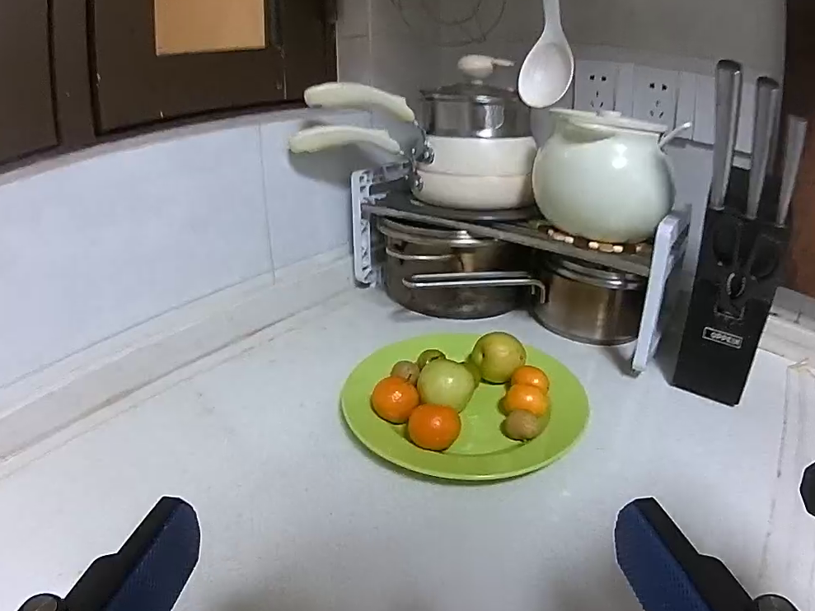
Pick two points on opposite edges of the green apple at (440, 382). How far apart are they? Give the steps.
Physical size ≈ 4.8 cm
Edges: (419, 375), (472, 393)
Size in pixels = √((472 − 419)² + (393 − 375)²) = 56 px
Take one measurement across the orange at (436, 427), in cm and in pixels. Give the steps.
Physical size ≈ 4.0 cm
Edges: (408, 424), (459, 431)
Size in pixels = √((459 − 408)² + (431 − 424)²) = 51 px
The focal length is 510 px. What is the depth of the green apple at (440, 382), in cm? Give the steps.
Depth = focal length × physical size ÷ size in pixels = 510 × 4.8 ÷ 56 = 43.7 cm
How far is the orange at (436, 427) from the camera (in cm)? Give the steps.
Depth = focal length × physical size ÷ size in pixels = 510 × 4.0 ÷ 51 = 40.0 cm
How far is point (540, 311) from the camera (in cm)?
59.6
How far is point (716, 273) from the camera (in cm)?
41.3
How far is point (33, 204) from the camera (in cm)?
35.3
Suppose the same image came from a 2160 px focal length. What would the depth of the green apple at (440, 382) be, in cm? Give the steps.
Depth = focal length × physical size ÷ size in pixels = 2160 × 4.8 ÷ 56 = 185.1 cm
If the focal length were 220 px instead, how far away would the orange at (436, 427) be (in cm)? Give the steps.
Depth = focal length × physical size ÷ size in pixels = 220 × 4.0 ÷ 51 = 17.3 cm
